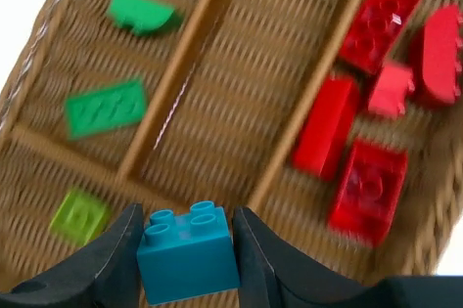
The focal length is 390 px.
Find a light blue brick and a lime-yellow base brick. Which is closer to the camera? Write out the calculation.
Light blue brick: pixel (185, 255), depth: about 12.0 cm
Lime-yellow base brick: pixel (81, 217), depth: about 27.9 cm
Comparison: 12.0 < 27.9
Answer: light blue brick
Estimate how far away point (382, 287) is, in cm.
4.0
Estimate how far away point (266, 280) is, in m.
0.081
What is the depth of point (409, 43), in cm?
27.4
